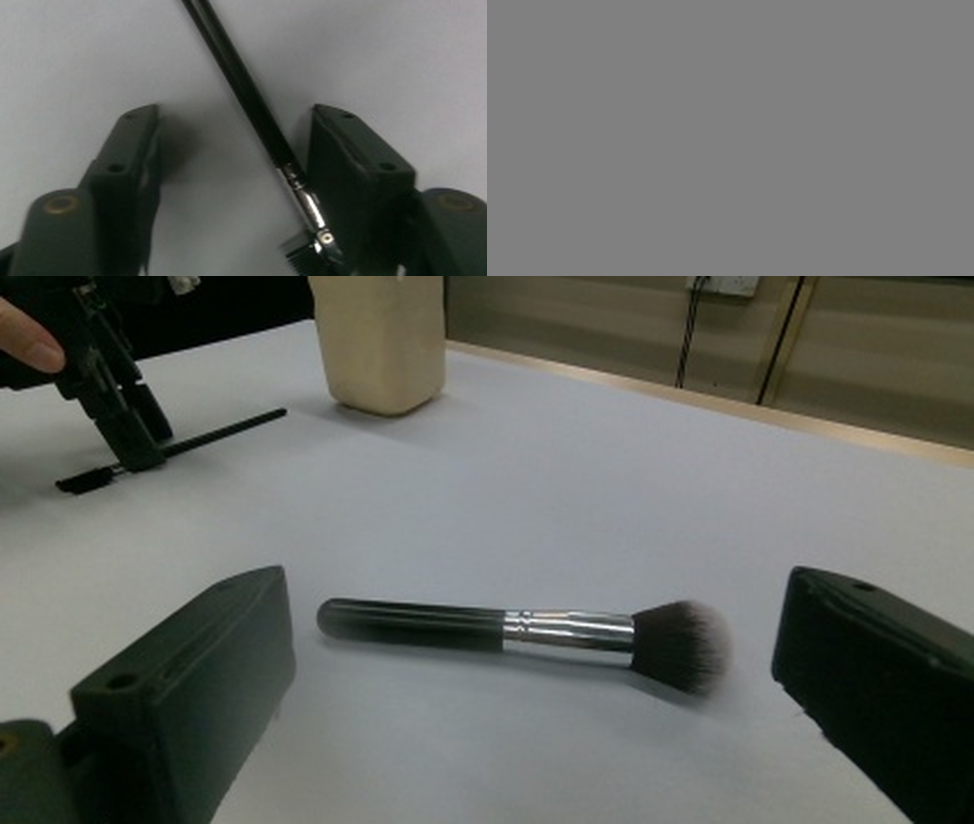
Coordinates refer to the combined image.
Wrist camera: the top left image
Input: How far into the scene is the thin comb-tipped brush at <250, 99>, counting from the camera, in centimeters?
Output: 10.2 centimeters.
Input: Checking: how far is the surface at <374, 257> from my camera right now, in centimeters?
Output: 7.4 centimeters.
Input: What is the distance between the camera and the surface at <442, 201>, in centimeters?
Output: 6.8 centimeters.
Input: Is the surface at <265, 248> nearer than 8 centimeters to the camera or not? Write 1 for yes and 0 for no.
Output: 0
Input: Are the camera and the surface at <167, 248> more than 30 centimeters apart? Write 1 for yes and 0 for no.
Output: 0
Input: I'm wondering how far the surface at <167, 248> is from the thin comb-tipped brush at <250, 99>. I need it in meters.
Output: 0.048 meters.
